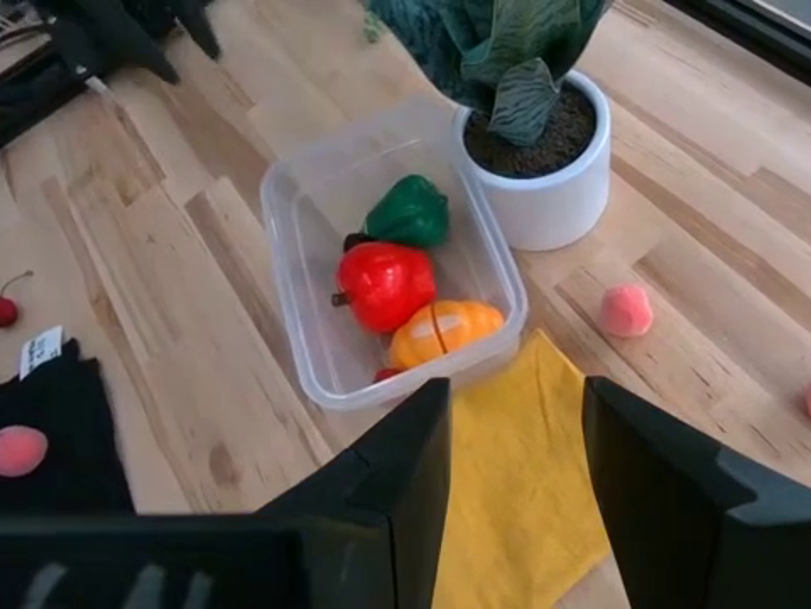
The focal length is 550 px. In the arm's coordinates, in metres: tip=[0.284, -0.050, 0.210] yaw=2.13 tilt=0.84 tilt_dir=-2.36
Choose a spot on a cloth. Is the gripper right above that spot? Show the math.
Cloth: pixel (522, 535)
Spot straight below the gripper: (588, 509)
Offset right in the picture ≈ -0.036 m
Offset up in the picture ≈ -0.014 m
Picture right, in the arm's axes = (cos(yaw), sin(yaw)) = (cos(2.13), sin(2.13)) = (-0.531, 0.848)
Picture up, in the arm's axes = (-sin(yaw), cos(yaw)) = (-0.848, -0.531)
Move = offset right · picture right + offset up · picture up = -0.036 · (-0.531, 0.848) + (-0.014) · (-0.848, -0.531) = (0.031, -0.023) m
Target = tip + move = (0.284, -0.050) + (0.031, -0.023) = (0.315, -0.073) m
Length of the move = √(0.031² + (-0.023)²) = 0.039 m
Lined up (within 0.02 m)? 0.039 ≥ 0.02, so no
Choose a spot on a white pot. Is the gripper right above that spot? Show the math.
White pot: pixel (549, 205)
Spot straight below the gripper: (588, 509)
Offset right in the picture ≈ -0.004 m
Offset up in the picture ≈ 0.163 m
Picture right, in the arm's axes = (cos(yaw), sin(yaw)) = (cos(2.13), sin(2.13)) = (-0.531, 0.848)
Picture up, in the arm's axes = (-sin(yaw), cos(yaw)) = (-0.848, -0.531)
Move = offset right · picture right + offset up · picture up = -0.004 · (-0.531, 0.848) + 0.163 · (-0.848, -0.531) = (-0.136, -0.090) m
Target = tip + move = (0.284, -0.050) + (-0.136, -0.090) = (0.148, -0.140) m
Length of the move = √((-0.136)² + (-0.090)²) = 0.163 m
Lined up (within 0.02 m)? 0.163 ≥ 0.02, so no
